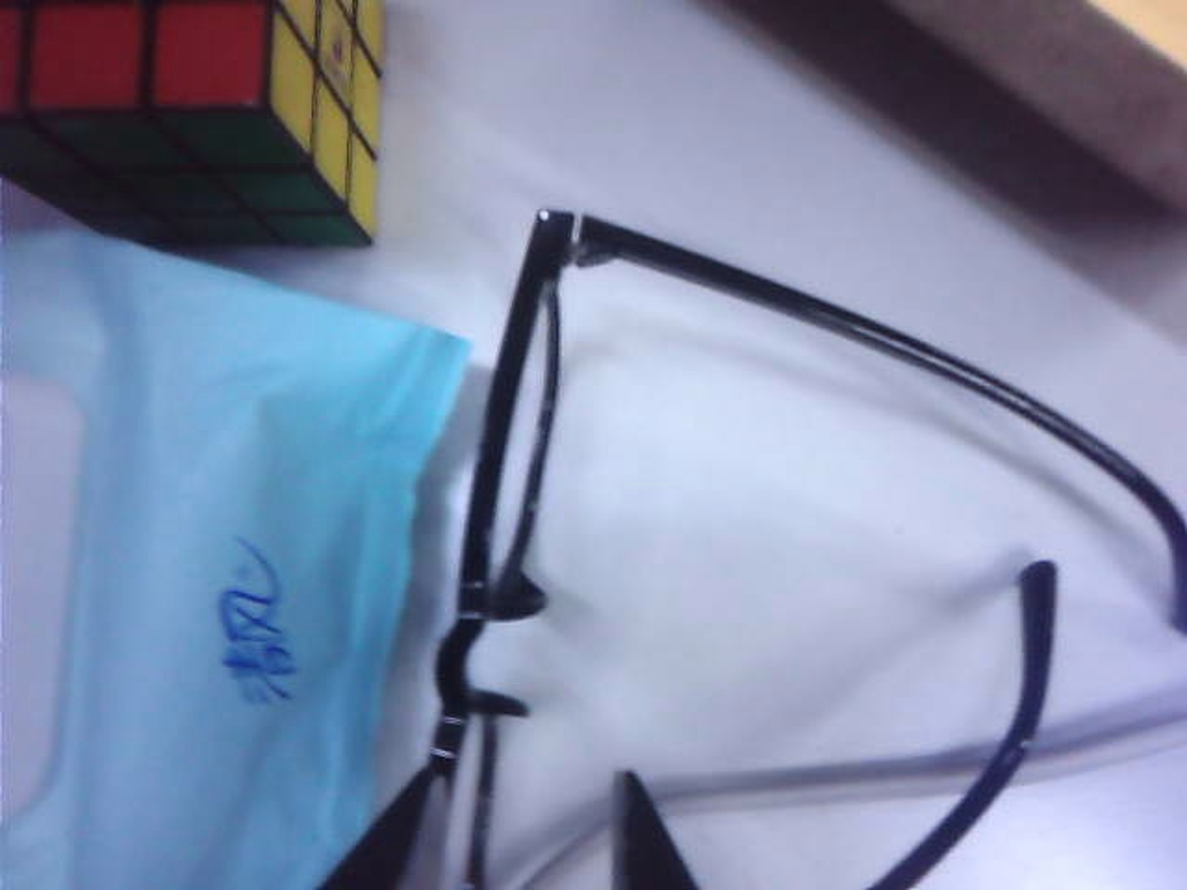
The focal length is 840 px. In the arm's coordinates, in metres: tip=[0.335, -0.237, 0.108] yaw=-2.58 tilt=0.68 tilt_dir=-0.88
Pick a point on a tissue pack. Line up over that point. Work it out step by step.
Tissue pack: at (204, 594)
Spot straight below the gripper: (600, 698)
Gap right in the picture ≈ -0.059 m
Gap up in the picture ≈ 0.019 m
Picture right, in the arm's axes = (cos(yaw), sin(yaw)) = (cos(-2.58), sin(-2.58)) = (-0.846, -0.533)
Picture up, in the arm's axes = (-sin(yaw), cos(yaw)) = (0.533, -0.846)
Move = gap right × picture right + gap up × picture up = -0.059 × (-0.846, -0.533) + 0.019 × (0.533, -0.846) = (0.060, 0.015) m
Target = tip + move = (0.335, -0.237) + (0.060, 0.015) = (0.395, -0.222) m
Distance to move = √(0.060² + 0.015²) = 0.062 m
Already lined up (within 0.02 m)? 0.062 ≥ 0.02, so no
